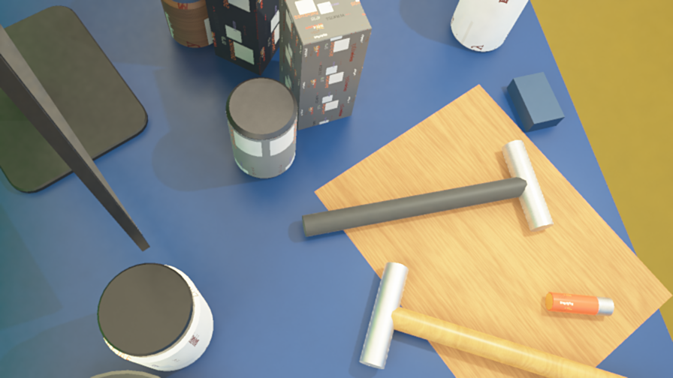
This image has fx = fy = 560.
- What's the depth to the can at (262, 126)?
- 56.8 cm
- Where along the depth axis is the block at (535, 102), counting from the camera?
- 71.2 cm
- distance camera the hammer at (454, 336)
- 59.1 cm
